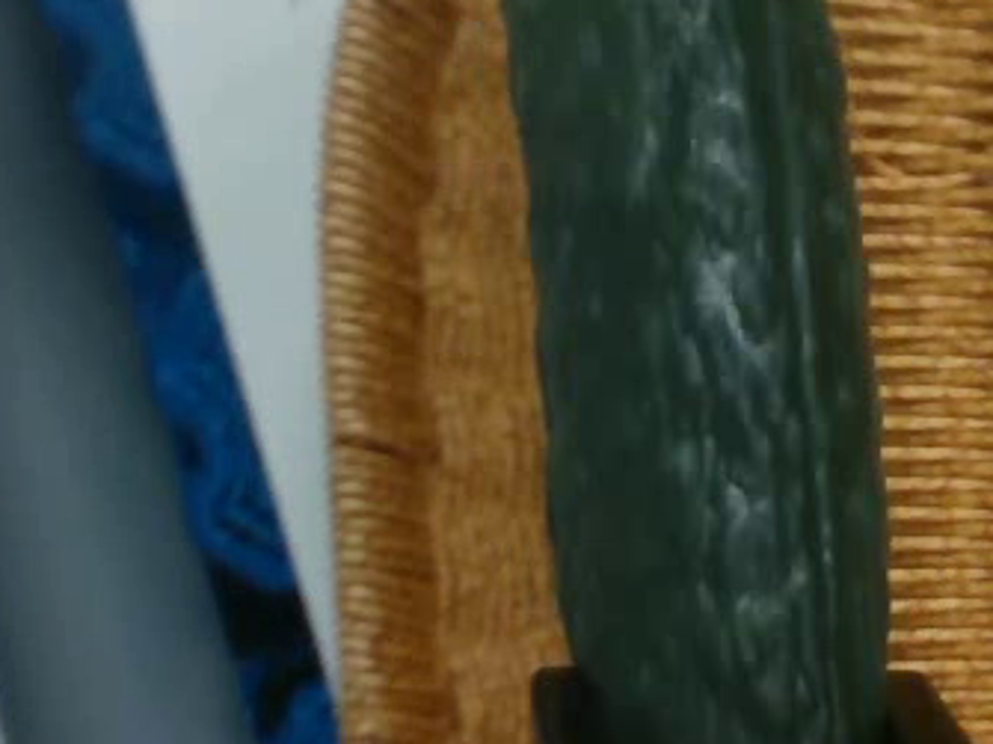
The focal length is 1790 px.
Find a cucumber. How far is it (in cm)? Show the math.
Position in the image: (709, 380)
Endpoints: (547, 404), (872, 372)
Apparent size = √((872 - 547)² + (404 - 372)²) = 327 px
Real size ≈ 2.9 cm
Depth = focal length · real size / apparent size = 1790 · 2.9 / 327 = 15.9 cm
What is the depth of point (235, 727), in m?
0.667
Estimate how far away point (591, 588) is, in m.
0.160
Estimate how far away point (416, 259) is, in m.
0.296
